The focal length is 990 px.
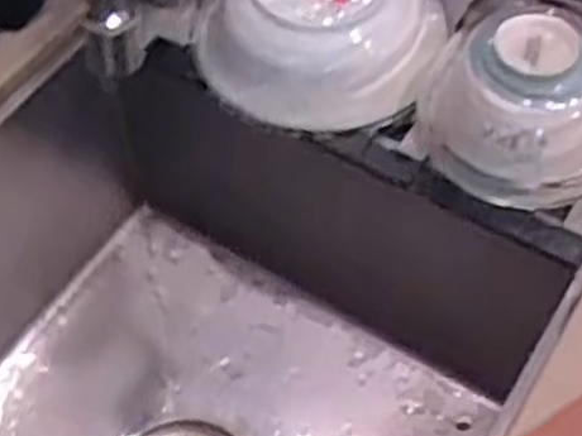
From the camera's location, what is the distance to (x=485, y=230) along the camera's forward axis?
624 mm

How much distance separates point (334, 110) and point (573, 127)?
0.518ft

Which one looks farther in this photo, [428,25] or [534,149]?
[428,25]

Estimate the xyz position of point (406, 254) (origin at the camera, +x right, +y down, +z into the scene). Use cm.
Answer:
(8.4, 2.7, 71.7)

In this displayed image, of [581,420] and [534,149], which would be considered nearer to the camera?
[581,420]

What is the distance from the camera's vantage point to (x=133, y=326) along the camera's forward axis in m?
0.826

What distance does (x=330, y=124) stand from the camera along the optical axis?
0.654m

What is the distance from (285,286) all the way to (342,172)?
0.199m

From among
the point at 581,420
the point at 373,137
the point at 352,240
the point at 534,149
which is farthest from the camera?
the point at 352,240

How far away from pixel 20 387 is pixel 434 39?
16.36 inches

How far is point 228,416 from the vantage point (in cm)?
78.9

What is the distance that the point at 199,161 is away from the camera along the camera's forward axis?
75.2 cm

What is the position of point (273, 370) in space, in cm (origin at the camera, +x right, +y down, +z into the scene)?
(-1.4, 12.3, 80.4)

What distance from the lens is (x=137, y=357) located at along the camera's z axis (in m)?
0.811

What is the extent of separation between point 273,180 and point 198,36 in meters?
0.115

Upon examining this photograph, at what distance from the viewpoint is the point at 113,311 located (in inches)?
32.73

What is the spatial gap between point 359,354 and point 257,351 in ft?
0.274

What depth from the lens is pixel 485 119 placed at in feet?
1.910

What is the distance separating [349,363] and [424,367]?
0.060 m

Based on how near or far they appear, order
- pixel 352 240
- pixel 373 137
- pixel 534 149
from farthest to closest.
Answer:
pixel 352 240, pixel 373 137, pixel 534 149

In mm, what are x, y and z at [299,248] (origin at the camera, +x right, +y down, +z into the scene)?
(7, 24, 775)

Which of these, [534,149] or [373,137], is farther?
[373,137]

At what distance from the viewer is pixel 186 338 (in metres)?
0.822
